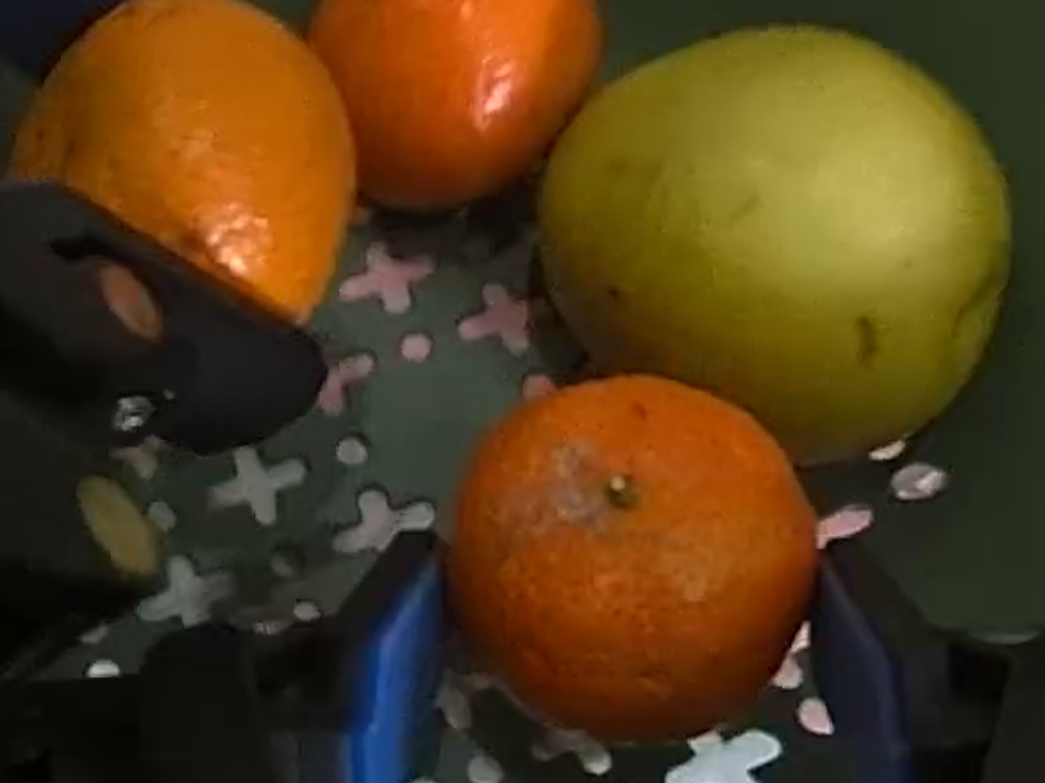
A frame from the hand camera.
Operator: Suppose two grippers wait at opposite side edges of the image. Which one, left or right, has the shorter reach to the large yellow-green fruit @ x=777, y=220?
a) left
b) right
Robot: b)
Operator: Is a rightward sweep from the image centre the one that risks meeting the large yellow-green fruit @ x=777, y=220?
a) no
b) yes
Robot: b)
